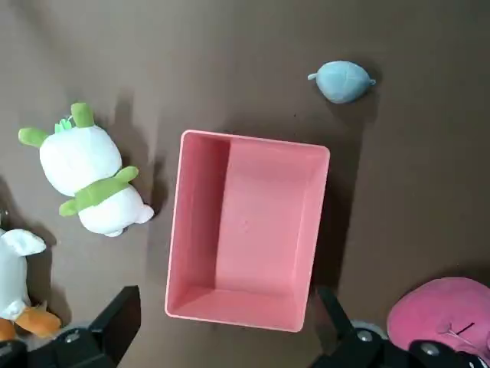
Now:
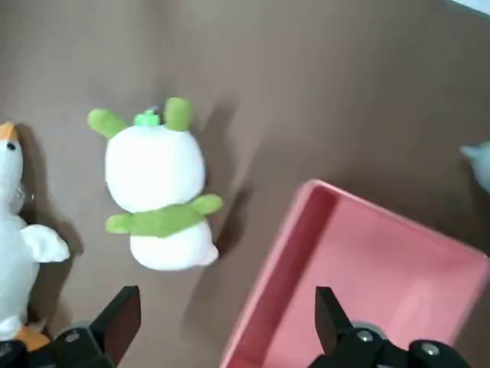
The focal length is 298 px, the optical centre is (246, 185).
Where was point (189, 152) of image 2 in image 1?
[99, 139]
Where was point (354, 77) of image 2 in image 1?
[212, 47]
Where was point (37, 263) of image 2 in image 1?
[22, 257]
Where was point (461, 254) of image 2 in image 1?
[318, 153]
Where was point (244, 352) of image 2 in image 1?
[196, 279]
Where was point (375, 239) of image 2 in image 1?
[267, 165]
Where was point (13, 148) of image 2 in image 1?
out of view
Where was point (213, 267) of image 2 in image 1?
[153, 223]
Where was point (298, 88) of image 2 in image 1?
[173, 68]
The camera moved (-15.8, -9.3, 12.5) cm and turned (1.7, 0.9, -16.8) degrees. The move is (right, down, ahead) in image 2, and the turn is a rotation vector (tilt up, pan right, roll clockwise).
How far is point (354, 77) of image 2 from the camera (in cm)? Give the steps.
Same point in image 1: (212, 47)
Lens distortion: small
Without the rotation = (212, 47) rotated by (-1.7, -0.9, 16.8) degrees = (247, 53)
Disparity in x = 247 − 354 = -107 px
Pixels from centre = 247 − 246 = 1 px
Depth = (focal length × move right − pixels from centre × move ahead) / disparity = (298 × (-15.8) − 1 × 12.5) / (-107) = (-4708.4 − 12.5) / (-107) = -4720.9 / (-107) = 44.1 cm
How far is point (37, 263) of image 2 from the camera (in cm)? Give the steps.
Same point in image 1: (22, 257)
Lens distortion: small
Without the rotation = (22, 257) rotated by (-1.7, -0.9, 16.8) degrees = (1, 197)
Disparity in y = 197 − 263 = -66 px
Pixels from centre = 197 − 185 = 12 px
Depth = (focal length × move down − pixels from centre × move ahead) / disparity = (298 × (-9.3) − 12 × 12.5) / (-66) = (-2771.4 − 150) / (-66) = -2921.4 / (-66) = 44.3 cm
